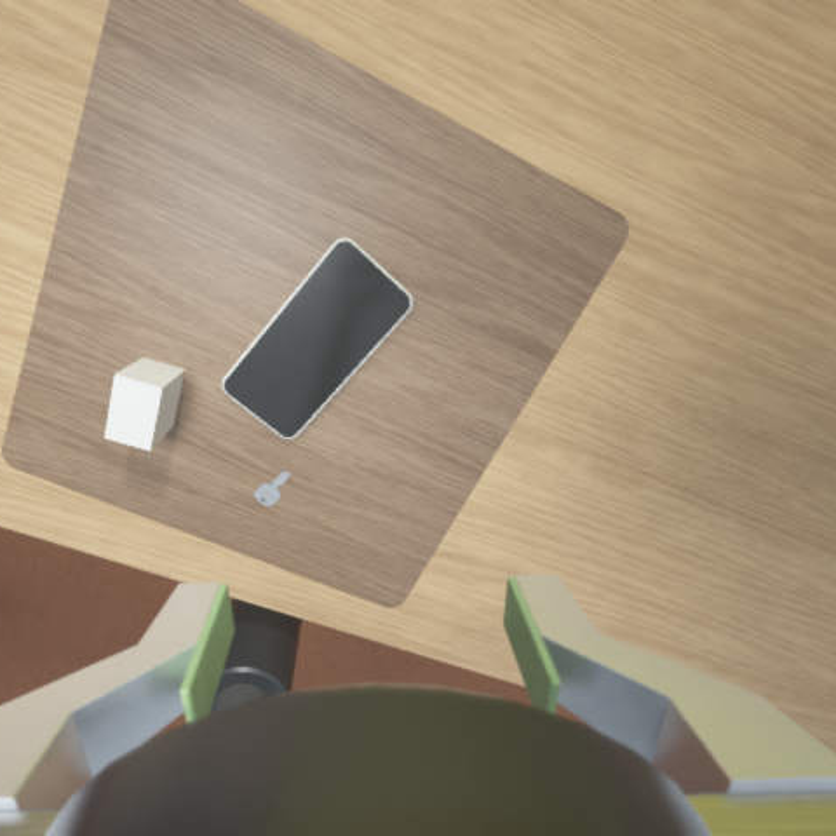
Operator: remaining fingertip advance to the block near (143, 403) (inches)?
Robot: Along where the gripper points, the separation between its tips and the block near (143, 403) is 10.1 inches.
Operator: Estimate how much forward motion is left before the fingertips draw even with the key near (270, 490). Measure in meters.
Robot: The remaining forward travel before the fingers are even with the key near (270, 490) is 0.303 meters.
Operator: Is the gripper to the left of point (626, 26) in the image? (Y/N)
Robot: Y
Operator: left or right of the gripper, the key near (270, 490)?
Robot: Relative to the end effector, the key near (270, 490) falls on the left.
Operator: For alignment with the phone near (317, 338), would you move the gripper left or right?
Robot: Relative to my fingers, the phone near (317, 338) is on my left.
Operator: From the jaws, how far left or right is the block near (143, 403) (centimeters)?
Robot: The lateral move that lines the hand up with the block near (143, 403) is 15.6 centimeters to the left.
